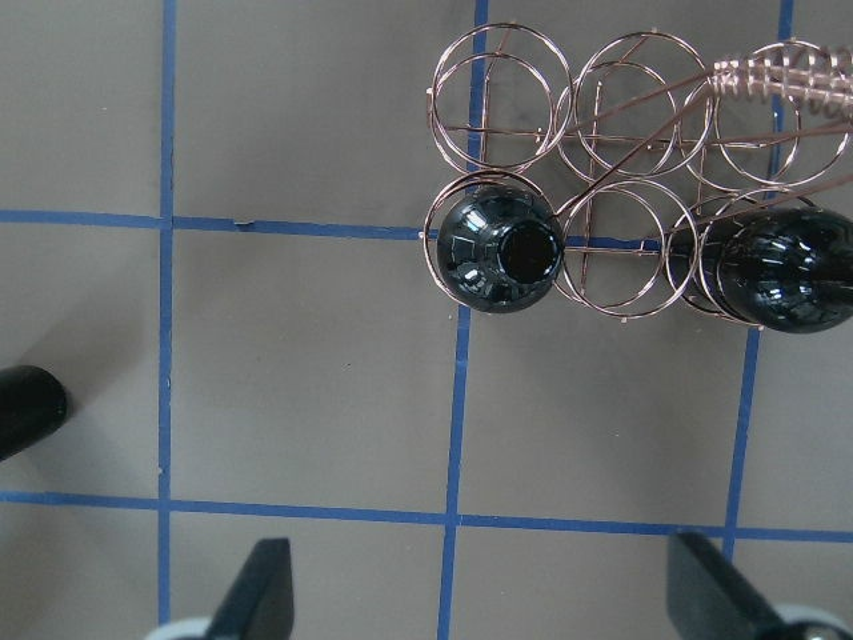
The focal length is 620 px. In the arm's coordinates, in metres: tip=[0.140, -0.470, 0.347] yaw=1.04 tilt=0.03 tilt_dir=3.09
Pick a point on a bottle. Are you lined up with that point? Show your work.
Bottle: pixel (499, 247)
Spot straight below the gripper: (451, 362)
Gap right in the picture ≈ 0.016 m
Gap up in the picture ≈ 0.081 m
Picture right, in the arm's axes = (cos(yaw), sin(yaw)) = (cos(1.04), sin(1.04)) = (0.506, 0.862)
Picture up, in the arm's axes = (-sin(yaw), cos(yaw)) = (-0.862, 0.506)
Move = gap right × picture right + gap up × picture up = 0.016 × (0.506, 0.862) + 0.081 × (-0.862, 0.506) = (-0.062, 0.055) m
Target = tip + move = (0.140, -0.470) + (-0.062, 0.055) = (0.078, -0.415) m
Distance to move = √((-0.062)² + 0.055²) = 0.083 m
Lined up (within 0.02 m)? 0.083 ≥ 0.02, so no
